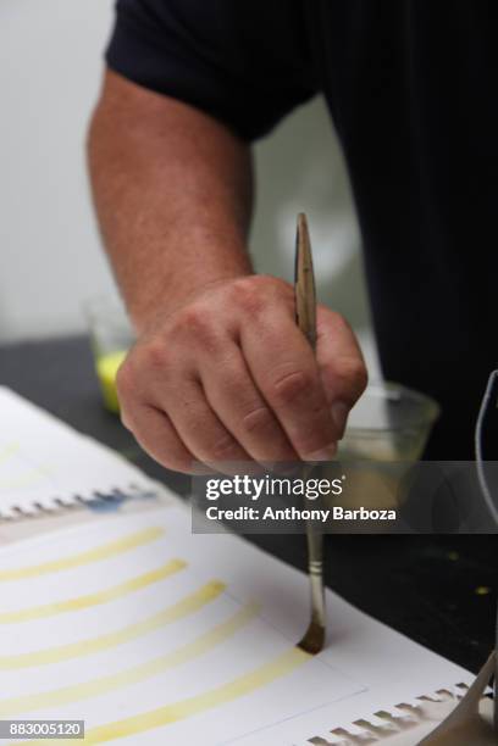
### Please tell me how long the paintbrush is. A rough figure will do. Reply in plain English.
The object referred to as the paintbrush is roughly 188 millimeters long.

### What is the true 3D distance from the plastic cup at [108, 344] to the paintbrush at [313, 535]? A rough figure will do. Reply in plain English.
The distance of the plastic cup at [108, 344] from the paintbrush at [313, 535] is about 435 millimeters.

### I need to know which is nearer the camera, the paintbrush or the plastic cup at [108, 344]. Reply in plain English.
Weighing the paintbrush against the plastic cup at [108, 344] for camera distance, the nearer is the paintbrush.

